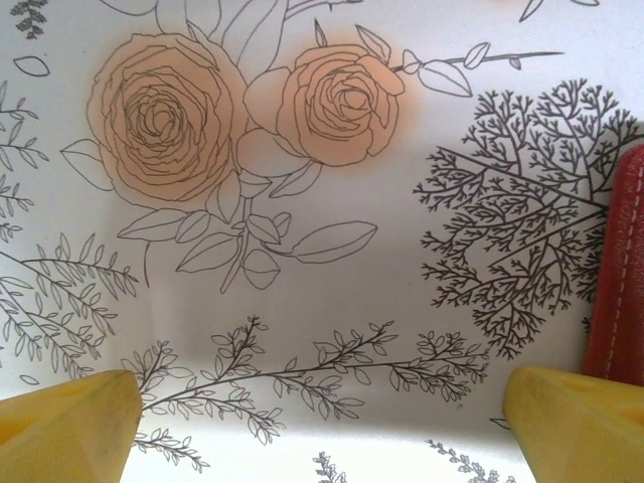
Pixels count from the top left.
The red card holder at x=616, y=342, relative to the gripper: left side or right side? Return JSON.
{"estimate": "right"}
